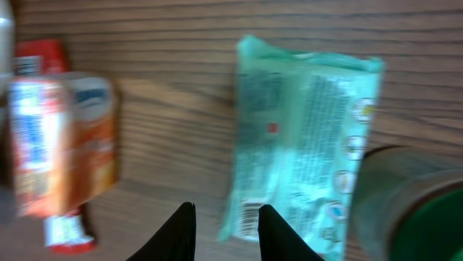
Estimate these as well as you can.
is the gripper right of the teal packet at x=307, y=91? no
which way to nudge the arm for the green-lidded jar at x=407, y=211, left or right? right
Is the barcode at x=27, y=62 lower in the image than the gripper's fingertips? no
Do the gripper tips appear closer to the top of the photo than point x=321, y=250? yes
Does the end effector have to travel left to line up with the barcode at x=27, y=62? yes
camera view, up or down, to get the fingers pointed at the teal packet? up
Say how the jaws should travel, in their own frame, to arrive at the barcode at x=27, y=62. 5.5 in to the left, 1.8 in up and 3.6 in forward
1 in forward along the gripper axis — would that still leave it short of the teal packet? yes
